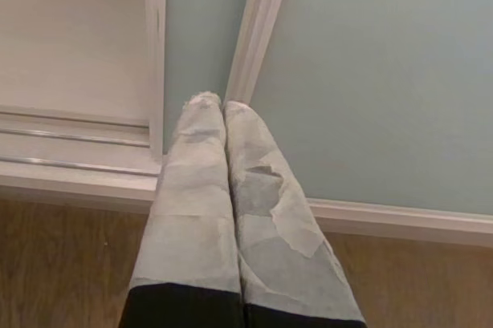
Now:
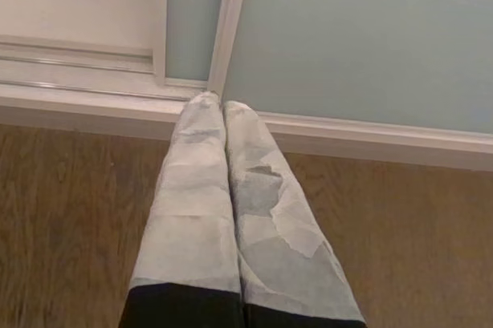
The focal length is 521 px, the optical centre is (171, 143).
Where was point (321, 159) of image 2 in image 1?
[331, 236]
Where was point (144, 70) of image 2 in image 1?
[140, 143]
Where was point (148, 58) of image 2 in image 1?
[144, 128]
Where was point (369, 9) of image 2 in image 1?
[390, 111]
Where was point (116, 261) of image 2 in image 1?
out of view
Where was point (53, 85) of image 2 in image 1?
[41, 160]
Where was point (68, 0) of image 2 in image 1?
[59, 63]
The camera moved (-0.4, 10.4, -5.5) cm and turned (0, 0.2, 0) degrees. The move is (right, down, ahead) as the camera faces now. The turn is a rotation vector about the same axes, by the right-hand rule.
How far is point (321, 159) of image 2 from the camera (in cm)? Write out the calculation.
Match in image 1: (331, 236)
Lens distortion: small
Without the rotation = (331, 236) rotated by (0, -0.2, 0) degrees = (329, 236)
Disparity in y = 236 - 159 = 77 px
Pixels from centre = 236 - 143 = 93 px
Depth = (focal length * move down - pixels from centre * move ahead) / disparity = (521 * 10.4 - 93 * (-5.5)) / 77 = (5418.4 - (-511.5)) / 77 = 5929.9 / 77 = 77.0 cm
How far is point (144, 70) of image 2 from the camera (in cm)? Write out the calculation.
Match in image 1: (140, 143)
Lens distortion: small
Without the rotation = (140, 143) rotated by (0, -0.2, 0) degrees = (138, 143)
Disparity in y = 143 - 70 = 73 px
Pixels from centre = 143 - 143 = 0 px
Depth = (focal length * move down - pixels from centre * move ahead) / disparity = (521 * 10.4 - 0 * (-5.5)) / 73 = (5418.4 - 0) / 73 = 5418.4 / 73 = 74.2 cm
